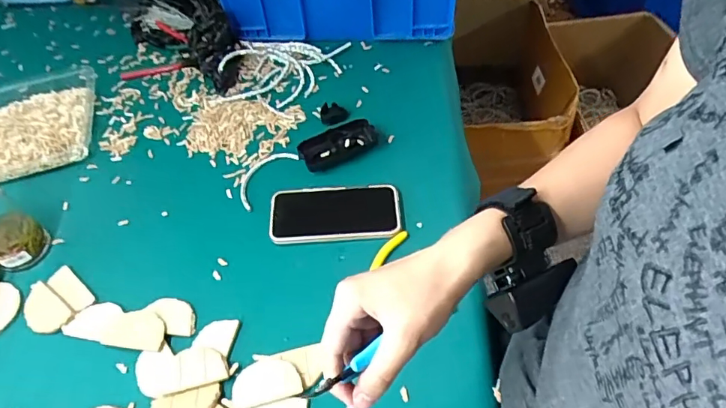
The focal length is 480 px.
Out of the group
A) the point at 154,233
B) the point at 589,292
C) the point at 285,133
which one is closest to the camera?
the point at 589,292

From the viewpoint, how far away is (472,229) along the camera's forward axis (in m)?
0.34

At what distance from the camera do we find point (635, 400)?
0.21m

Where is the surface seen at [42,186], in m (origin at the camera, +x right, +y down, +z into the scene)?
(-0.444, -0.024, 0.669)

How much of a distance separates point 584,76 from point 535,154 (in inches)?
19.72

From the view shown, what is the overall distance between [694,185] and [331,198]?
480 mm

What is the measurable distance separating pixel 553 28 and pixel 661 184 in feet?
4.17

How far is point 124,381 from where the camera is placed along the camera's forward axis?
0.51 meters

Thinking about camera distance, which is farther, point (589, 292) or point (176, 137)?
point (176, 137)

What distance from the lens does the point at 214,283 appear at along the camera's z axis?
0.58 meters

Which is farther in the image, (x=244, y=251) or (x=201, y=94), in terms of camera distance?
(x=201, y=94)

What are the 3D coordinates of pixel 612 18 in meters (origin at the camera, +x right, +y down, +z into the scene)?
(0.710, -0.528, 1.376)

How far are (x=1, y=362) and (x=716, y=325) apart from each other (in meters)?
0.65

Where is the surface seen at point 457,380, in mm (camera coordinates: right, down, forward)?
(94, 176, 482)

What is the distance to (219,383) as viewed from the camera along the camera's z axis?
502 millimetres

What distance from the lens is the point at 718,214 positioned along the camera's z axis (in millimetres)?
175

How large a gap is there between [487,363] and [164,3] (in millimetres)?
812

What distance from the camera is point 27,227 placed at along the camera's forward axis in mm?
608

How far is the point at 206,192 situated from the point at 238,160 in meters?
0.07

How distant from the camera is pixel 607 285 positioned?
0.747ft

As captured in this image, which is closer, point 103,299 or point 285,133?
point 103,299

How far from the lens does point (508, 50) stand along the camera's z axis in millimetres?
1455

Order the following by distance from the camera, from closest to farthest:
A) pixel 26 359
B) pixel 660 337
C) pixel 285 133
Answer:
pixel 660 337 → pixel 26 359 → pixel 285 133
